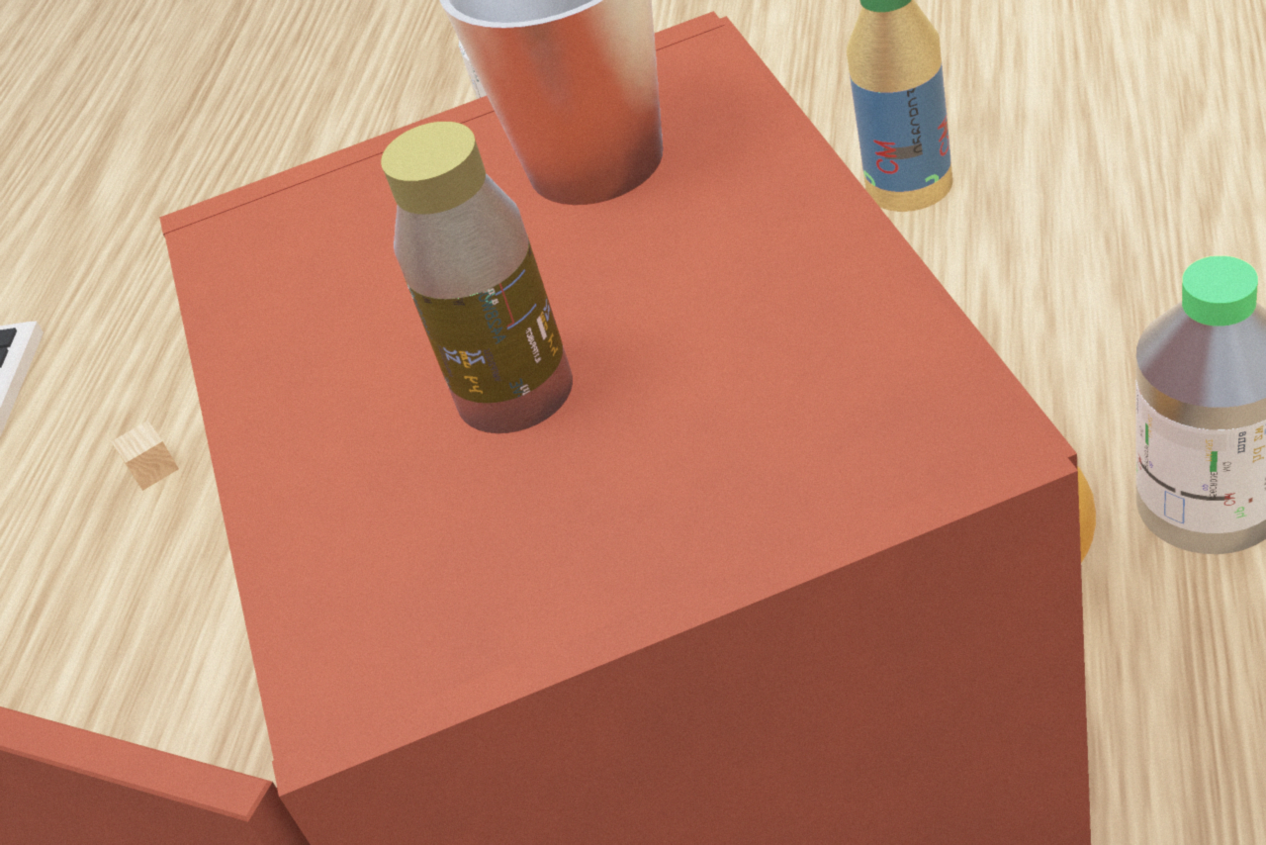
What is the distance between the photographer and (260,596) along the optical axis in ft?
1.78

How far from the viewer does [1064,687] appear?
1.902 feet

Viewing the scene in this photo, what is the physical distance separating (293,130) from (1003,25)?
1.646 ft

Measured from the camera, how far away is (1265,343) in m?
0.70

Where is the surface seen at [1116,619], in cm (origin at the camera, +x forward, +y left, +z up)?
(75.6, -21.9, -8.9)

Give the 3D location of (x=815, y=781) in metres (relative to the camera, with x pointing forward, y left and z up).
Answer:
(0.567, -0.062, -0.122)

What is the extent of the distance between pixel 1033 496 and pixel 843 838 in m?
0.16

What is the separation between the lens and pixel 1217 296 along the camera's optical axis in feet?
2.27

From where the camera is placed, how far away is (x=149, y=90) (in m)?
1.28

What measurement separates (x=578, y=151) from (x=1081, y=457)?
1.098 ft

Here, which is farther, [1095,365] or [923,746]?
[1095,365]

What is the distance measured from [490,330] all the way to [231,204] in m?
0.22

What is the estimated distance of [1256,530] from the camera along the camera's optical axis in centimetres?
76.2

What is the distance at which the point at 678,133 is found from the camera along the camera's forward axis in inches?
26.63

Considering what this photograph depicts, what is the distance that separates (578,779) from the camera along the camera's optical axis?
52.4cm

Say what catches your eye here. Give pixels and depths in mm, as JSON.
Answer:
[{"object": "bottle", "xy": [1205, 413], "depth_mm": 709}]

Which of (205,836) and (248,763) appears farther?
(248,763)
